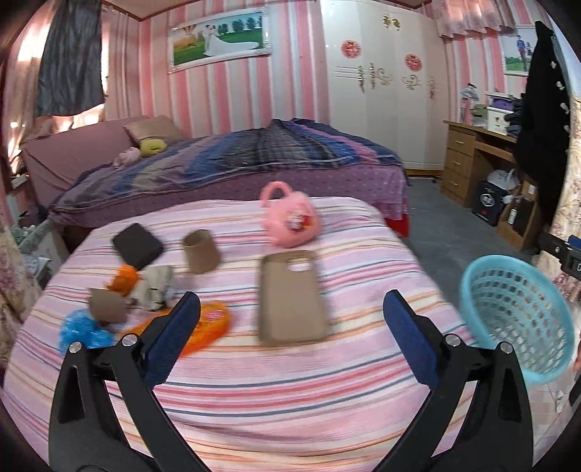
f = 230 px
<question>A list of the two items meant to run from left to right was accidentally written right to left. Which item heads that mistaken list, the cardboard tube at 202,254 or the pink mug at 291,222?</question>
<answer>the pink mug</answer>
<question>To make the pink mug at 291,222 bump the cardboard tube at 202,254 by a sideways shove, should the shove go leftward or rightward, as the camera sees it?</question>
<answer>leftward</answer>
